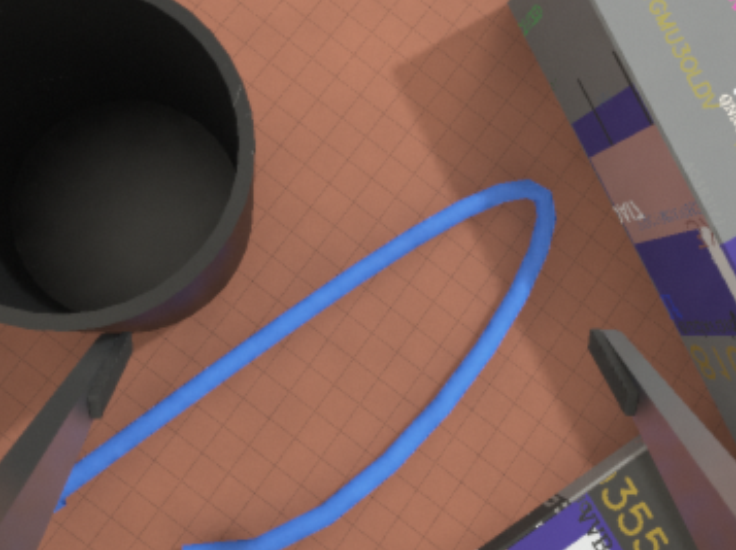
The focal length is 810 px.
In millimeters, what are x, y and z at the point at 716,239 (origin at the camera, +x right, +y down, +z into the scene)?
(86, -9, 202)

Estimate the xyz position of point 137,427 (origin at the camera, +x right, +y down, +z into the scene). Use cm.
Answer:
(-6.0, 4.0, 21.4)

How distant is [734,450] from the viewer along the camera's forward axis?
24.3 centimetres

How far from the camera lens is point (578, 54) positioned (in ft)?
0.721

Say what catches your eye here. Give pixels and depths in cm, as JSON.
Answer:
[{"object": "mug", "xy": [44, 165], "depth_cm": 21.6}]

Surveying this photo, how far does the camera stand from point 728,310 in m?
0.212

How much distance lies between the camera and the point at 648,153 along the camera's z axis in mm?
211

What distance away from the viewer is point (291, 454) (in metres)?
0.224

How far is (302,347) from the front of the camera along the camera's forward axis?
22.7cm

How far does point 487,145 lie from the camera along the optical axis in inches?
9.42

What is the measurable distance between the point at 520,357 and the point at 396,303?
39mm

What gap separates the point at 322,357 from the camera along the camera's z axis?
0.228 m
